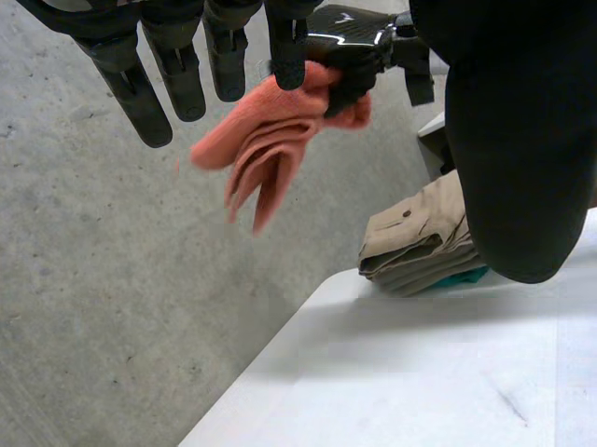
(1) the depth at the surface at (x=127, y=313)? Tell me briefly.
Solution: Approximately 613 mm.
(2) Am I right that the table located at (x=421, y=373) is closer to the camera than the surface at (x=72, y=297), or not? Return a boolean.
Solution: true
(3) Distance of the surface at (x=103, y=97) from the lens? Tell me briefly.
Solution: Looks like 685 mm.
